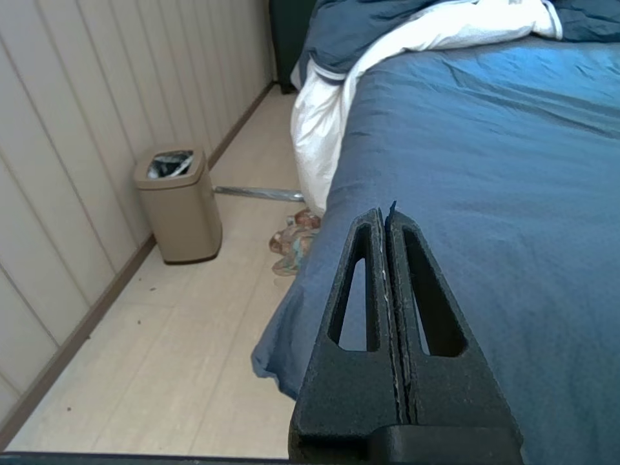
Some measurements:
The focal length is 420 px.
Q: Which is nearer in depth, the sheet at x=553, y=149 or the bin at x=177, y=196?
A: The sheet.
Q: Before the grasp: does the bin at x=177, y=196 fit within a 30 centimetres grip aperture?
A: Yes.
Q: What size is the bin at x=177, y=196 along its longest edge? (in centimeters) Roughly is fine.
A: Approximately 32 centimetres.
